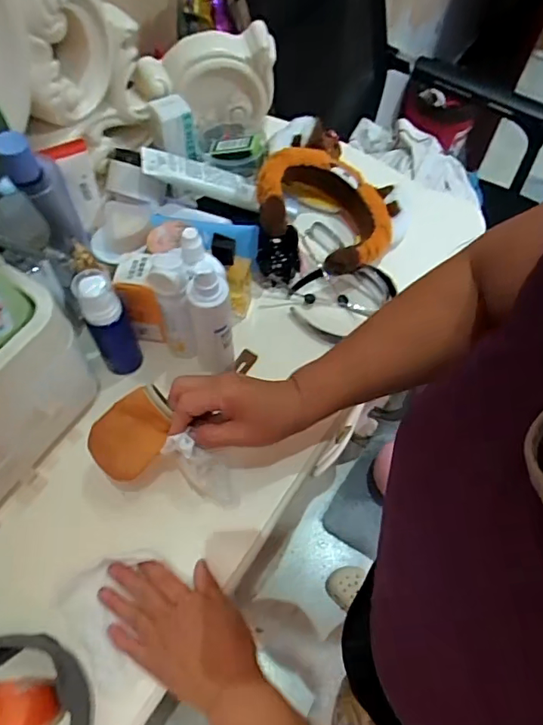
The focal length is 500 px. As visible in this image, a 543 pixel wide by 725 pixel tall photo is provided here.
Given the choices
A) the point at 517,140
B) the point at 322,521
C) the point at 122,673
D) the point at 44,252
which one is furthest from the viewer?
the point at 517,140

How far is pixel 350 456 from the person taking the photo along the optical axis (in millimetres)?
1317

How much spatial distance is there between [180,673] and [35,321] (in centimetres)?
32.2

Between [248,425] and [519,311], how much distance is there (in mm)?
238

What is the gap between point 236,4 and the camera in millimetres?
850

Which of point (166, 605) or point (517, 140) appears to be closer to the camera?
point (166, 605)

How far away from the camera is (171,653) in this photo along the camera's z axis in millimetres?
407

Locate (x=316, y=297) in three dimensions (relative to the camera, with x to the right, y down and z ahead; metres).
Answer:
(0.055, -0.076, 0.635)

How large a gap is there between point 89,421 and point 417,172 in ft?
2.798

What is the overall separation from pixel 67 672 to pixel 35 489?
0.180 meters

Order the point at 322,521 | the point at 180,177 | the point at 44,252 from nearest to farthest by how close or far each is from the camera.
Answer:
the point at 44,252, the point at 180,177, the point at 322,521

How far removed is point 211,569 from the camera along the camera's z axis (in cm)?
46.3

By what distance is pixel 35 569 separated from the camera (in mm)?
498

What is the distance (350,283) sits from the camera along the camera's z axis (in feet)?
2.152

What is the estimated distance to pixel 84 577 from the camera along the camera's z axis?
45.3 centimetres

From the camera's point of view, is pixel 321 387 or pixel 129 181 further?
pixel 129 181

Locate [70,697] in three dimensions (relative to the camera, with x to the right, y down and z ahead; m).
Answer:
(-0.168, 0.279, 0.388)

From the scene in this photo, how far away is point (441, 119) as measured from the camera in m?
1.834

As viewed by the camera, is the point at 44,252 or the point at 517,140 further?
the point at 517,140

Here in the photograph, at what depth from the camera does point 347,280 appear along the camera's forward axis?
65.4 cm

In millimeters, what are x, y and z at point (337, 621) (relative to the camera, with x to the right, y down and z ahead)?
(155, 616, 1125)

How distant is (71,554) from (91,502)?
0.059 meters

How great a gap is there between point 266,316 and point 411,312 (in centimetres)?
22.4
